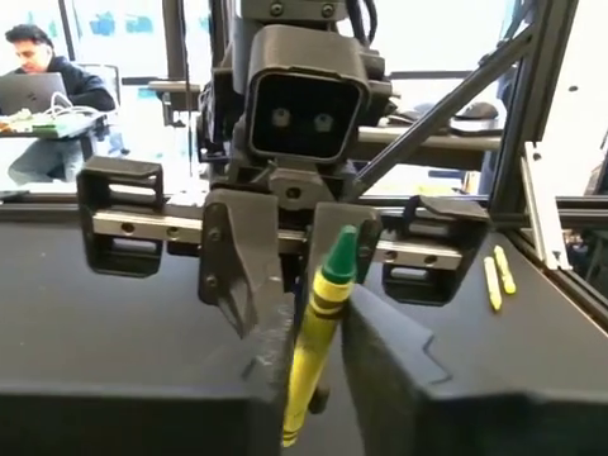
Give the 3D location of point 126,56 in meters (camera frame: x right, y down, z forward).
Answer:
(-1.246, -1.200, 2.763)

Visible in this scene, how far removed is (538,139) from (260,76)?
17.50 inches

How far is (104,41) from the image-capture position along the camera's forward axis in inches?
107.36

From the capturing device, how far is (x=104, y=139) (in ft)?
6.582

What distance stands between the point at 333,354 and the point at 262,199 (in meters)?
0.188

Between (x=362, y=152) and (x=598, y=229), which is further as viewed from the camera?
(x=362, y=152)

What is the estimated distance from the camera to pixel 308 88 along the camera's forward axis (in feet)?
0.530

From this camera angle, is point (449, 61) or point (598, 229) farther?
point (449, 61)

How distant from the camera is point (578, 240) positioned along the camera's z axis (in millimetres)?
548

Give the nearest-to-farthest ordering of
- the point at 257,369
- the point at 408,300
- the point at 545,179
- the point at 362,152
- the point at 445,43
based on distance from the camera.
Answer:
the point at 257,369, the point at 408,300, the point at 545,179, the point at 362,152, the point at 445,43

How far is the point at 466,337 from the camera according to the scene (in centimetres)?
33.8

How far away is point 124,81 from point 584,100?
3028mm

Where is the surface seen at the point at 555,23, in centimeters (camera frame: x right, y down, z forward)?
(25.9, -21.2, 45.0)

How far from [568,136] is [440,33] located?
3.483 ft

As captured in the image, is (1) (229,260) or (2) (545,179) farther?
(2) (545,179)

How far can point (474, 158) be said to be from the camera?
74.0 cm

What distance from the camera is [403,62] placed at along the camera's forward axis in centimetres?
277.3

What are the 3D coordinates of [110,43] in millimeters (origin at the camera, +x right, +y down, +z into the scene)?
(-1343, -1281, 2734)

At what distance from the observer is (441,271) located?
0.209m

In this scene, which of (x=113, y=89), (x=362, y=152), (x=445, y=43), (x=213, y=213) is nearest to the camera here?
(x=213, y=213)

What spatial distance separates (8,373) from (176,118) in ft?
2.587

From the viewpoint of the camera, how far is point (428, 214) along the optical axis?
0.192 m

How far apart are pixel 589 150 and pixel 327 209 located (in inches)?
130.50
